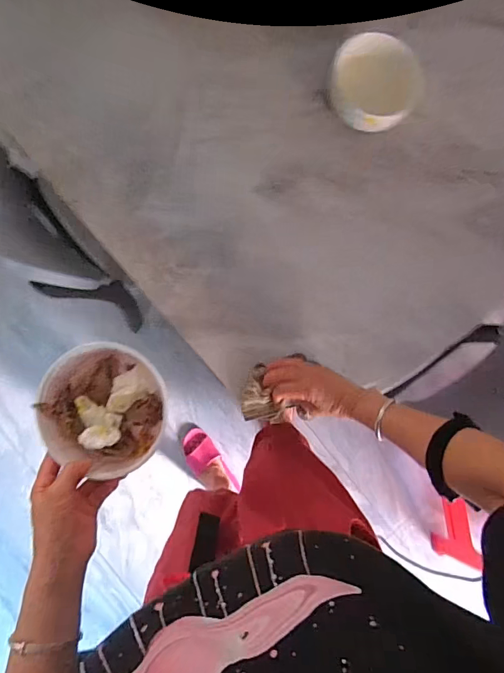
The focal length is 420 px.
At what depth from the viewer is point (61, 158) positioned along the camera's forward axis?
2.030 feet

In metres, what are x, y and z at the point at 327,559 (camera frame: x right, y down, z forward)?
(0.049, 0.144, 0.270)

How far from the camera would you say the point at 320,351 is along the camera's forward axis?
64.7 centimetres

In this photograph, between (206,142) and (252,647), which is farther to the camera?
(206,142)

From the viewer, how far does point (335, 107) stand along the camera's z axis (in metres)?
0.649

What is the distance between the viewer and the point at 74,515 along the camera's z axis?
420mm

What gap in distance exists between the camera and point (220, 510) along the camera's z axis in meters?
0.758

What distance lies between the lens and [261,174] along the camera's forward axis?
0.643 metres

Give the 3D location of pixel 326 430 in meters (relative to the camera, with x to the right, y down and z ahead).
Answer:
(0.244, 0.308, 1.360)

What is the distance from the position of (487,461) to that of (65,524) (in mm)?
409

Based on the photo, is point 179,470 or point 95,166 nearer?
point 95,166

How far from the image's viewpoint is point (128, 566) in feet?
3.985

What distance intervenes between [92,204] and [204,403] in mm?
827

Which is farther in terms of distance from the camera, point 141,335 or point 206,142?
point 141,335

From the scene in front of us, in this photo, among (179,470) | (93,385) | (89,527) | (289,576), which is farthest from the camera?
(179,470)

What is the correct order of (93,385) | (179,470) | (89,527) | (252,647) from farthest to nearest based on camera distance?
1. (179,470)
2. (93,385)
3. (89,527)
4. (252,647)

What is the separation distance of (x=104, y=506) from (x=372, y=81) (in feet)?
4.123

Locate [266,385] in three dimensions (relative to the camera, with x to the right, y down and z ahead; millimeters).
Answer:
(21, 70, 602)

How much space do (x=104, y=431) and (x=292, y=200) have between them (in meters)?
0.434

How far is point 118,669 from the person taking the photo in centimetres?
24.3

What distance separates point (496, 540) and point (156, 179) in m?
0.595

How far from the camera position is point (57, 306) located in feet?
4.141

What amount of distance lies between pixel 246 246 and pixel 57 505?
0.423 metres
